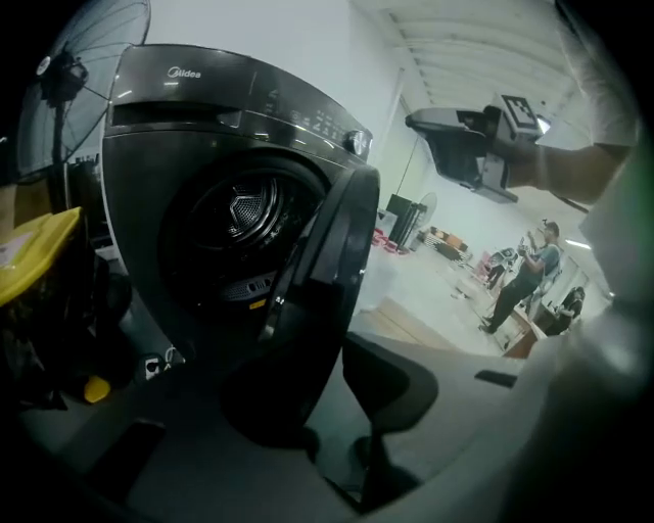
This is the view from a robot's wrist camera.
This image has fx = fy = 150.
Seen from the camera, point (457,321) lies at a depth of 165 cm.
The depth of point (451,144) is 17 cm.
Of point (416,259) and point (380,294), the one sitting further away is point (416,259).
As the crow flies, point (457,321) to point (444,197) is 514 cm.
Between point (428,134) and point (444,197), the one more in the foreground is point (428,134).
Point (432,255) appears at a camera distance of 422 cm.
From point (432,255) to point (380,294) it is 439 cm.
